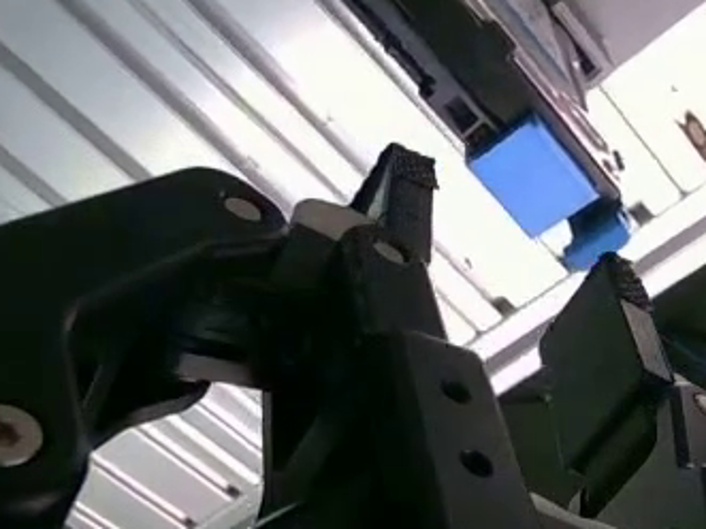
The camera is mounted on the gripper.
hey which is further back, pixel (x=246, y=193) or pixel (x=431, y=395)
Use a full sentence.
Looking at pixel (x=246, y=193) and pixel (x=431, y=395), the one further back is pixel (x=246, y=193).
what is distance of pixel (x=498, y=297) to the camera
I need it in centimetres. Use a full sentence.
Looking through the camera, pixel (x=498, y=297) is about 40.8 cm away.
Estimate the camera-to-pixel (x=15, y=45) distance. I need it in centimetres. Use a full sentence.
Pixel (x=15, y=45) appears at a camera distance of 36.5 cm.
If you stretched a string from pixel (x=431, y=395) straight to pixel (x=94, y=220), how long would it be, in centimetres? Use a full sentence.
Pixel (x=431, y=395) and pixel (x=94, y=220) are 4.3 cm apart.
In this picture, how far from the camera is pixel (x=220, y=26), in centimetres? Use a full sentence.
The camera sees pixel (x=220, y=26) at a depth of 35.1 cm.
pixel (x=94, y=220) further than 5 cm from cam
Yes.
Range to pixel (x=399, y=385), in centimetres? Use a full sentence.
The depth of pixel (x=399, y=385) is 8.8 cm.
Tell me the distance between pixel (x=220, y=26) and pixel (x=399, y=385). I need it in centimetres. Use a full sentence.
A straight line from pixel (x=220, y=26) to pixel (x=399, y=385) would be 29.1 cm long.
